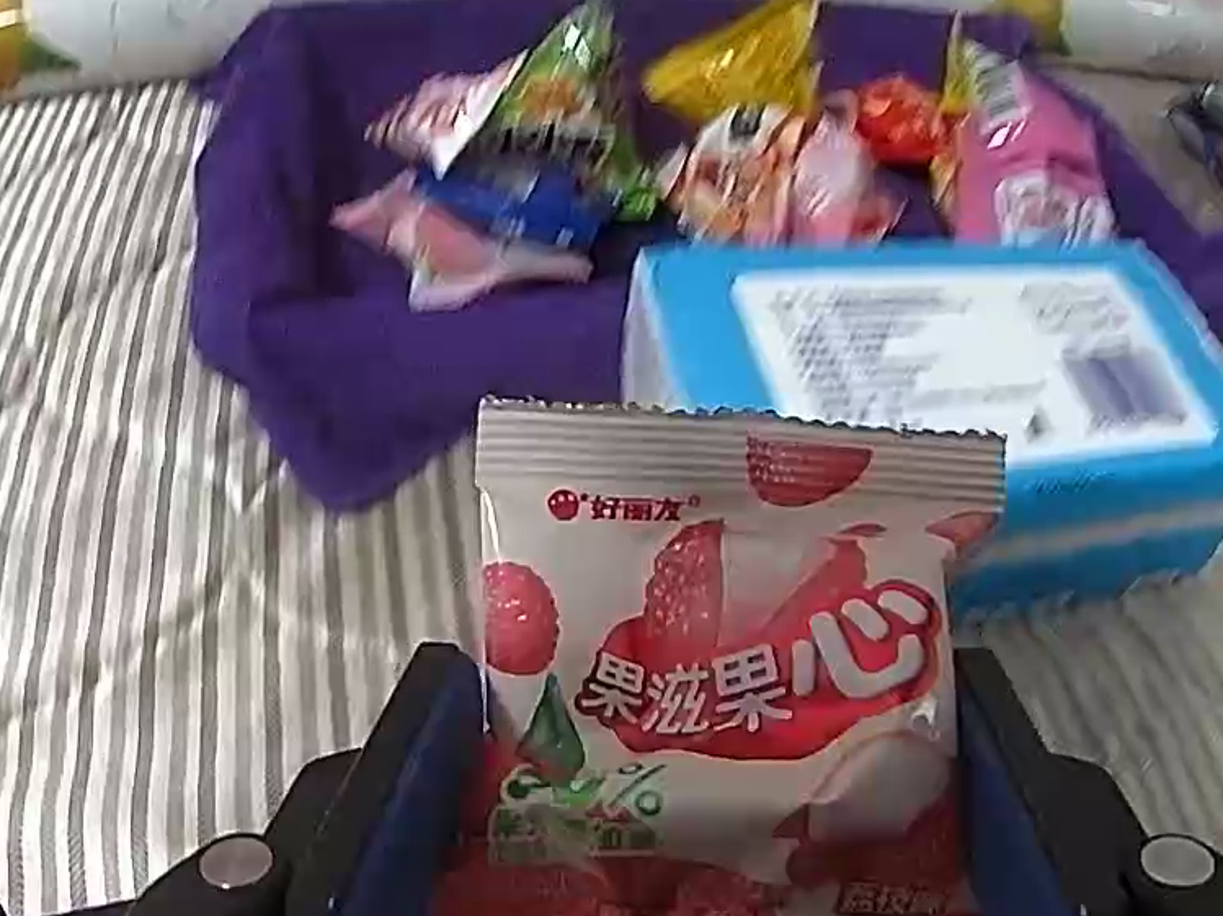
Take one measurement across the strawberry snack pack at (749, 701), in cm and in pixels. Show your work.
Actual size ≈ 5.2 cm
Opposite edges: (486, 685), (953, 714)
Size in pixels = √((953 - 486)² + (714 - 685)²) = 468 px
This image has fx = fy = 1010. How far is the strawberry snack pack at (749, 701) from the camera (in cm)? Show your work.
Distance from the camera = focal length × actual size / size in pixels = 1010 × 5.2 / 468 = 11.2 cm
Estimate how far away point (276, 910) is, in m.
0.071
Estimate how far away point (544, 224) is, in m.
0.278
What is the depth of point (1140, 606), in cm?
25.9
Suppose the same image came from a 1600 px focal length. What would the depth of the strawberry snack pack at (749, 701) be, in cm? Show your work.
Distance from the camera = focal length × actual size / size in pixels = 1600 × 5.2 / 468 = 17.8 cm
